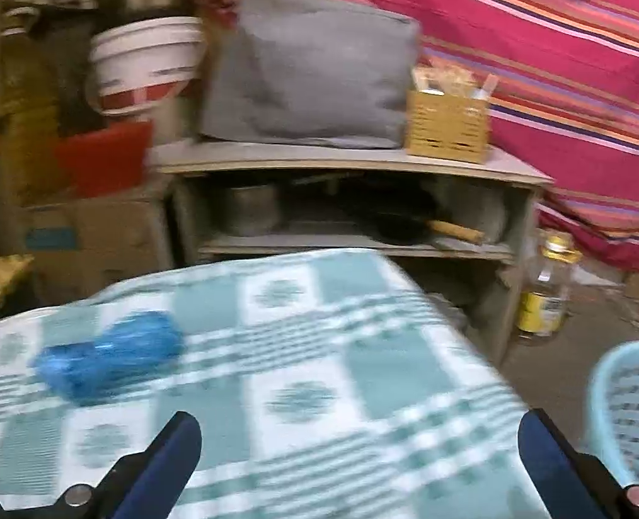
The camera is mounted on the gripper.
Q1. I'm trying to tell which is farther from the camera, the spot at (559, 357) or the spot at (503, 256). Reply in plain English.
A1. Probably the spot at (559, 357).

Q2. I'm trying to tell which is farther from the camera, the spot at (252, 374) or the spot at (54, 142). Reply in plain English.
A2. Probably the spot at (54, 142).

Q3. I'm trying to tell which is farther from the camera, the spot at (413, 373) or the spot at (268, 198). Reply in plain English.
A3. Probably the spot at (268, 198).

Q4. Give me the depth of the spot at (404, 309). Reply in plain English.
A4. It's 37.5 centimetres away.

